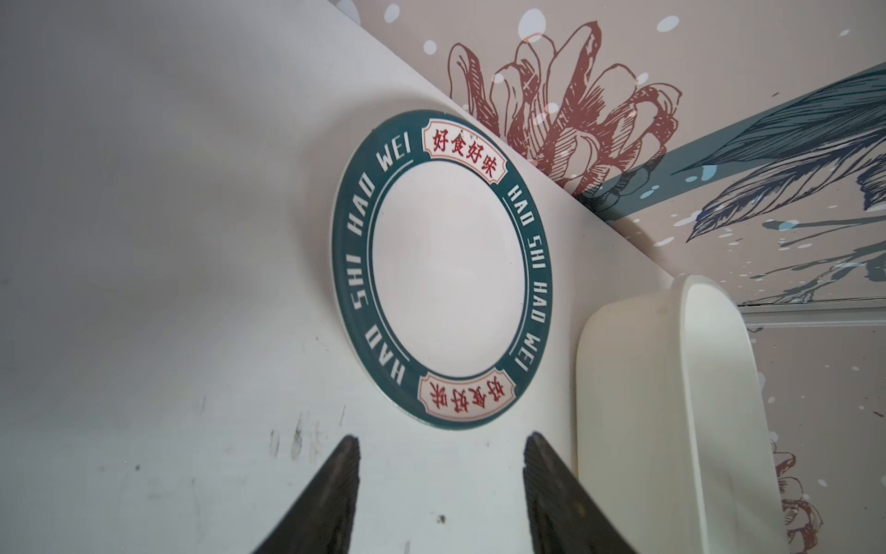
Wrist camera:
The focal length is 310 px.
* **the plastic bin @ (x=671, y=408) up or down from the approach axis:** down
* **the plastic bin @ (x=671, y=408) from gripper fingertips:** 18.8 cm
